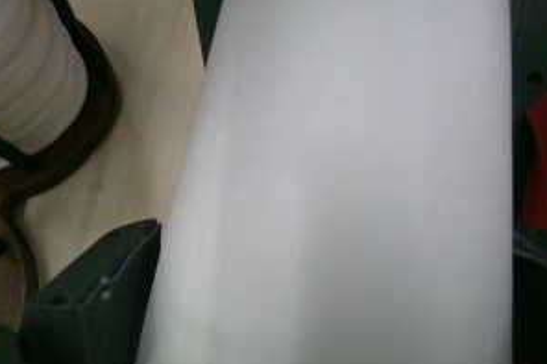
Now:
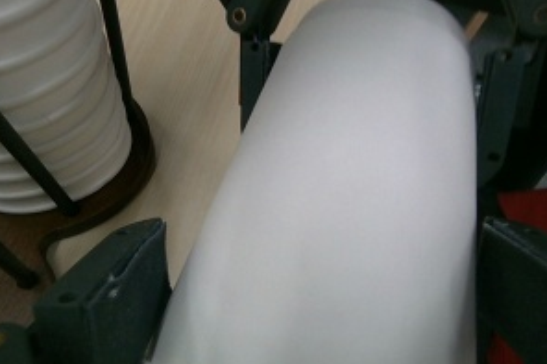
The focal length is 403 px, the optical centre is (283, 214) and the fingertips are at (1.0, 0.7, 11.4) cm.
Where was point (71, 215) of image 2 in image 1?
[31, 171]
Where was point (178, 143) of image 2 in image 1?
[144, 73]
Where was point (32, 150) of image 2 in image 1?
out of view
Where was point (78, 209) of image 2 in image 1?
[38, 164]
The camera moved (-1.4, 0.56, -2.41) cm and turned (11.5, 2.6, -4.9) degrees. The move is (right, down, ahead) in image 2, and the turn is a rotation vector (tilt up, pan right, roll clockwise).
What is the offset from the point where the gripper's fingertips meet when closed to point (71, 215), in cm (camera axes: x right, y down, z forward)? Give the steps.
In image 1: (31, 171)
Lens distortion: small
With the camera's turn undone = (31, 171) rotated by (-11.5, -2.6, 4.9) degrees = (8, 229)
Shift in x = 8 - 71 = -63 px
Pixels from centre = 8 - 283 = -275 px
Depth = (focal length * move right - pixels from centre * move ahead) / shift = (403 * (-1.4) - (-275) * (-2.41)) / (-63) = (-564.2 - 662.75) / (-63) = -1226.95 / (-63) = 19.5 cm
Right of the camera = (x - centre x) * depth / focal length = (71 - 283) * 19.5 / 403 = -10.3 cm
Down from the camera = (y - centre y) * depth / focal length = (215 - 214) * 19.5 / 403 = 0.0 cm
Offset = (right, down, depth) - fingertips = (-10.3, 0.0, 19.5) - (1.0, 0.7, 11.4) = (-11.3, -0.7, 8.1) cm
Between the fingers? no
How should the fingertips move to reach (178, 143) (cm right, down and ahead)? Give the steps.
In image 1: (144, 73)
Lens distortion: small
With the camera's turn undone = (144, 73) rotated by (-11.5, -2.6, 4.9) degrees = (140, 146)
Shift in x = 140 - 178 = -38 px
Pixels from centre = 140 - 283 = -143 px
Depth = (focal length * move right - pixels from centre * move ahead) / shift = (403 * (-1.4) - (-143) * (-2.41)) / (-38) = (-564.2 - 344.63) / (-38) = -908.83 / (-38) = 23.9 cm
Right of the camera = (x - centre x) * depth / focal length = (178 - 283) * 23.9 / 403 = -6.2 cm
Down from the camera = (y - centre y) * depth / focal length = (143 - 214) * 23.9 / 403 = -4.2 cm
Offset = (right, down, depth) - fingertips = (-6.2, -4.2, 23.9) - (1.0, 0.7, 11.4) = (-7.2, -4.9, 12.5) cm
Between the fingers? no
